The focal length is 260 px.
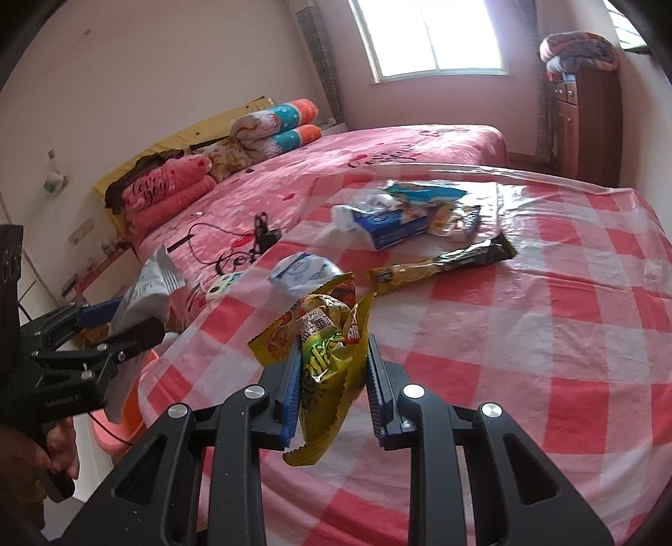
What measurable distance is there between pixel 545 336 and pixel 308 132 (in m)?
2.192

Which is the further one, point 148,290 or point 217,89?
point 217,89

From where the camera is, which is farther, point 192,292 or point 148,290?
point 192,292

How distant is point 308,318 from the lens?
0.389 ft

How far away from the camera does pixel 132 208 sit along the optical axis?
113.7 cm

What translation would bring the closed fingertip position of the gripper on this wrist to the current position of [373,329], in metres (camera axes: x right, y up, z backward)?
(0.027, -0.006, -0.080)

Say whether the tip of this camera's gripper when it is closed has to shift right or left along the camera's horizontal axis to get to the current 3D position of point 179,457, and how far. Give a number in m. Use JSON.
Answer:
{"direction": "left", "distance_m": 0.041}

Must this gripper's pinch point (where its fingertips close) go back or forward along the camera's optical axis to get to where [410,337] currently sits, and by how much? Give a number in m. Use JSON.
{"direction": "forward", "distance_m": 0.064}

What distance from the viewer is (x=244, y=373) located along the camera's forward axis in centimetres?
20.9

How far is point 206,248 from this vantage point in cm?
73.5

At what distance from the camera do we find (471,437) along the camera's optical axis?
60mm

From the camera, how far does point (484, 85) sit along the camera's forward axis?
5.181 ft

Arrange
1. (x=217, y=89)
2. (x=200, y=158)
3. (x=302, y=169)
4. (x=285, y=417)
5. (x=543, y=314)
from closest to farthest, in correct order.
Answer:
(x=285, y=417) → (x=543, y=314) → (x=302, y=169) → (x=200, y=158) → (x=217, y=89)

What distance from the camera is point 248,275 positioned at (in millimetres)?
321

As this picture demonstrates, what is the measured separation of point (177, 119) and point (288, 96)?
1279mm

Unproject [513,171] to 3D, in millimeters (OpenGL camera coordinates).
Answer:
(296, 181, -339)

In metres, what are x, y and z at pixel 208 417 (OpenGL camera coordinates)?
(-0.042, -0.045, -0.067)

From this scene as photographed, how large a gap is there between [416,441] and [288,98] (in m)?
3.109

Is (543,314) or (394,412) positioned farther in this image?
(543,314)

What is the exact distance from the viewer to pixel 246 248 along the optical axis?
645 millimetres

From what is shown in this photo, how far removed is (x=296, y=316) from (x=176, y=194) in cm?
166.3

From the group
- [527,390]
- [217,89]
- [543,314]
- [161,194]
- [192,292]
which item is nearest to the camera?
[527,390]

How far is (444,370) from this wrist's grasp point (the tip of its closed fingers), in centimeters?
8.5

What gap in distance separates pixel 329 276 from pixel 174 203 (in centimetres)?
155.5

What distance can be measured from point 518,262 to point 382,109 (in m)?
2.841

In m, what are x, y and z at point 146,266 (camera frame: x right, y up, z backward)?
(-0.146, 0.009, -0.158)

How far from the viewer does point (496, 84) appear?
1.503 meters
